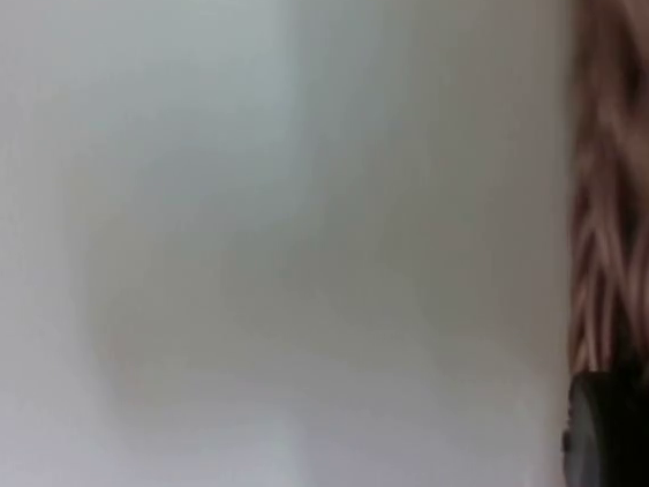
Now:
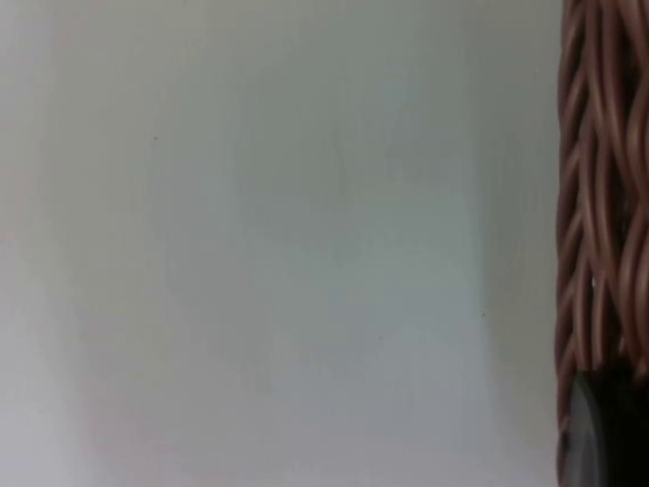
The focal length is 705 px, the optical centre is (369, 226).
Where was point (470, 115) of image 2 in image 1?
out of view
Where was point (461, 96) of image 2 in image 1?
out of view
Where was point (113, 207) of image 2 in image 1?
out of view
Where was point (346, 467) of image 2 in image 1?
out of view
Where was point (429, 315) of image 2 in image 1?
out of view
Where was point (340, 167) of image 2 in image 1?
out of view
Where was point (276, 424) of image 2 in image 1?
out of view
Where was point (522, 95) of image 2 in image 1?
out of view
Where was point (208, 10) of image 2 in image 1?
out of view
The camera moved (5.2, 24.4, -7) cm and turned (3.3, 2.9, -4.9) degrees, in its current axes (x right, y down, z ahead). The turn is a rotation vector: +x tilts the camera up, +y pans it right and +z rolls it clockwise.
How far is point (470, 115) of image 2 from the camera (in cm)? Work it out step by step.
Match in image 1: out of view, so can't triangulate
Estimated depth ≈ 25.5 cm
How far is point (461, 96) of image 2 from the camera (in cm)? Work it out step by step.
Match in image 1: out of view, so can't triangulate
Estimated depth ≈ 25.2 cm
